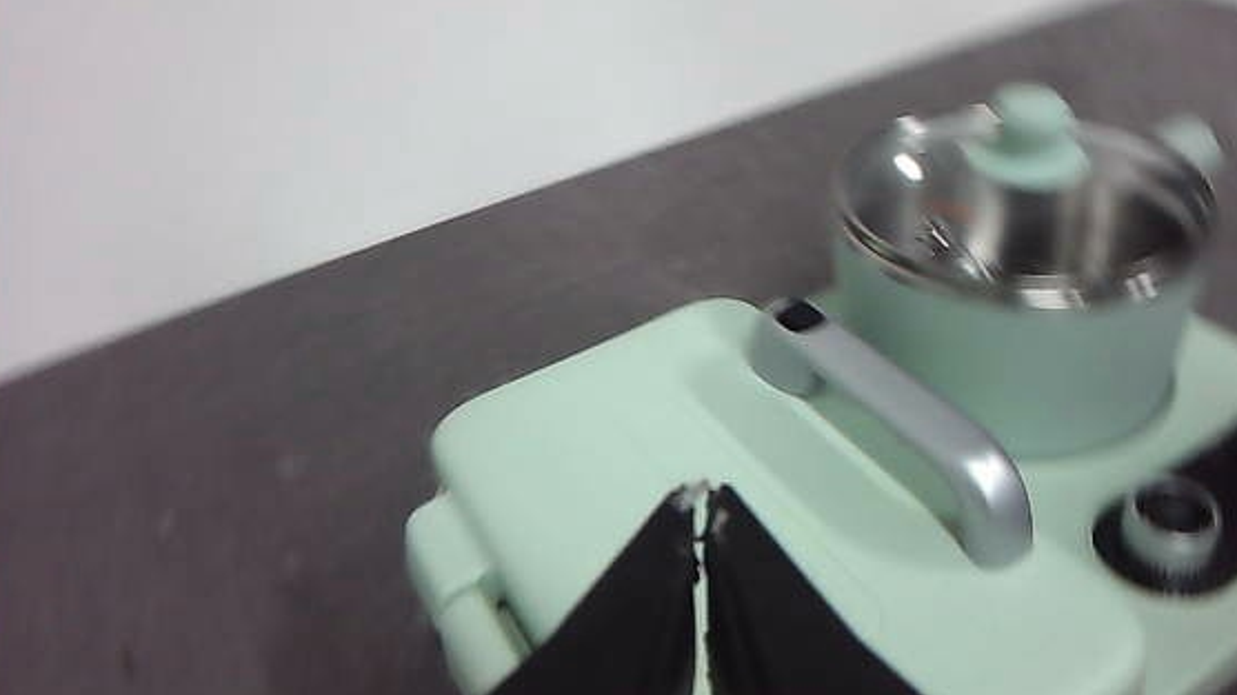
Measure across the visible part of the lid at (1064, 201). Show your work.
True size ≈ 15.5 cm
Endpoints: (848, 156), (1208, 232)
Size in the image = sqrt((1208 - 848)^2 + (232 - 156)^2) = 368 px
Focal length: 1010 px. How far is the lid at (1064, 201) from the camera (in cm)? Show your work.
Distance from the camera = focal length * true size / size in the image = 1010 * 15.5 / 368 = 42.5 cm
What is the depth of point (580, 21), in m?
0.742
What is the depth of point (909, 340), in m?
0.416
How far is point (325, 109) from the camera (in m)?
0.669
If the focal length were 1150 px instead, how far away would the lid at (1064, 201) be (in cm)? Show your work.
Distance from the camera = focal length * true size / size in the image = 1150 * 15.5 / 368 = 48.4 cm
